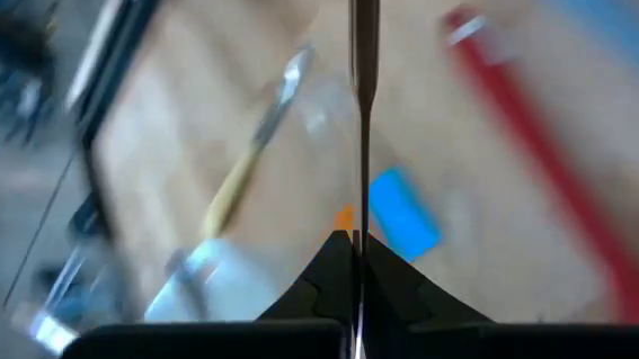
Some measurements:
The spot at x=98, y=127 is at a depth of 614 mm.
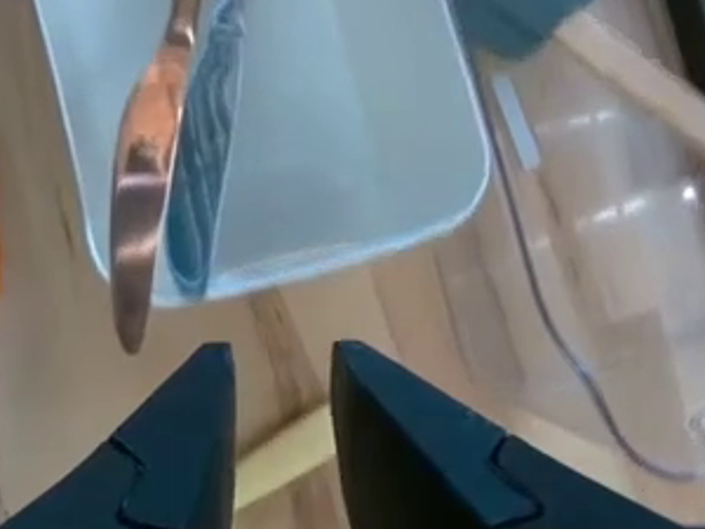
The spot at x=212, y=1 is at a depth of 282 mm.
